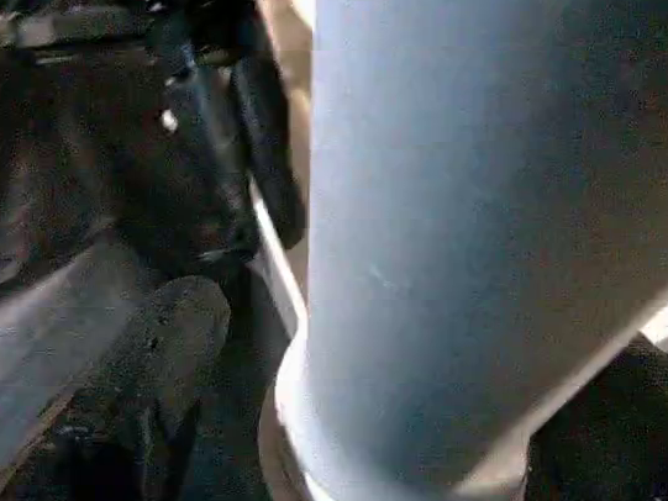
Question: Distance of the leg seen at (480, 217) from the lens? Answer in cm. No need to be exact. Number only.
Answer: 4

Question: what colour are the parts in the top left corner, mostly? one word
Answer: black

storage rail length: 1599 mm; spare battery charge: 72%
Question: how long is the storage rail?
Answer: 1599 mm

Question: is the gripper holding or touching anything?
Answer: can't tell from this view

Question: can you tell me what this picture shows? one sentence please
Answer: a blurry close-up of a big smooth rounded grey shape on the right, with dark, worn-looking parts on the left.

